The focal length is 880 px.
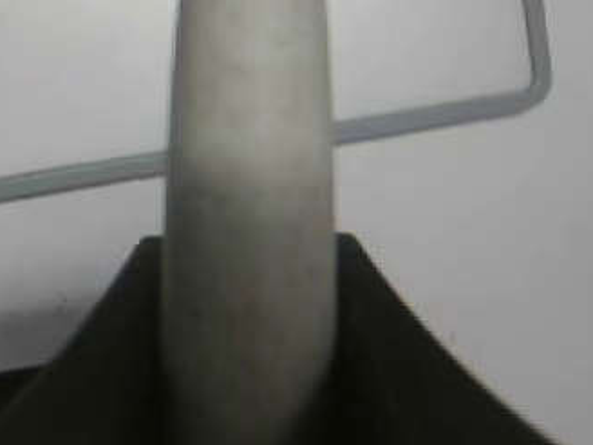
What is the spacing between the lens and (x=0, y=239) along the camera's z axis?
1.037ft

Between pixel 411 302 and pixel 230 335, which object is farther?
pixel 411 302

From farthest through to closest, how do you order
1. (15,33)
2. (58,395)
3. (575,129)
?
1. (575,129)
2. (15,33)
3. (58,395)

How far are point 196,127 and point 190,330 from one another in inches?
0.81

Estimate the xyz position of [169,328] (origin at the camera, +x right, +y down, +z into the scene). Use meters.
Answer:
(-0.013, 0.011, 0.094)

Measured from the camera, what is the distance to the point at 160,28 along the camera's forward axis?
1.014ft

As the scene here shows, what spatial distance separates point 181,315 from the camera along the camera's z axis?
9.2 cm

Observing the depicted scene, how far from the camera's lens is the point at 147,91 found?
312mm

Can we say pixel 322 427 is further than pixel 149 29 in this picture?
No

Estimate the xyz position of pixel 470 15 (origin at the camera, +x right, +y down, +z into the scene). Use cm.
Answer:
(6.5, -7.7, 32.6)

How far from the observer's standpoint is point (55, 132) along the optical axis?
1.014 ft

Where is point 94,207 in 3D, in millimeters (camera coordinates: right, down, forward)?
(-73, -6, 320)

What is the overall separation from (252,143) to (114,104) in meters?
0.233

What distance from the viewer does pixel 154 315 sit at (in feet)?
0.317

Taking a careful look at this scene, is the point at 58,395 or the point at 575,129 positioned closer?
the point at 58,395

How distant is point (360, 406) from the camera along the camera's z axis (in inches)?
3.36

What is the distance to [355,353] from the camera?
0.299 feet

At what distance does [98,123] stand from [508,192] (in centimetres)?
15.7

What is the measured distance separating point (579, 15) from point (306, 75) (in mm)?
275

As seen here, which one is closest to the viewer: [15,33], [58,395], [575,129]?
[58,395]

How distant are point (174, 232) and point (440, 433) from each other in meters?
0.033

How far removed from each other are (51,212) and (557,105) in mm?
194

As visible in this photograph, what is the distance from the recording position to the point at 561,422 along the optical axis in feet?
1.181
